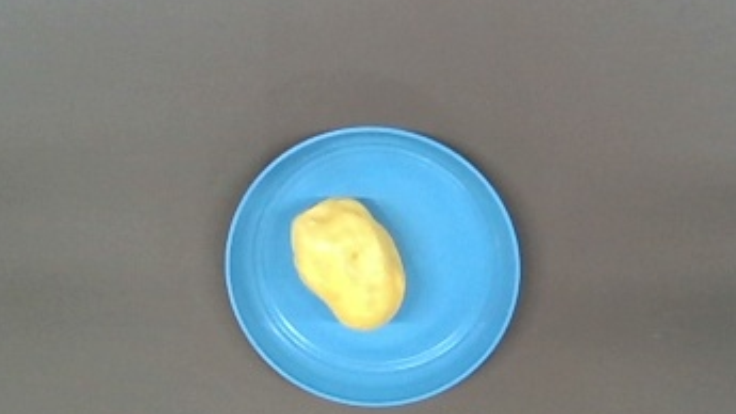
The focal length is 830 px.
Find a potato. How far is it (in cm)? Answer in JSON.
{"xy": [348, 265], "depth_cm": 51.8}
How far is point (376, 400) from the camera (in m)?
0.577
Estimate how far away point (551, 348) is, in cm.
58.9
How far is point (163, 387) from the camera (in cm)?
60.3
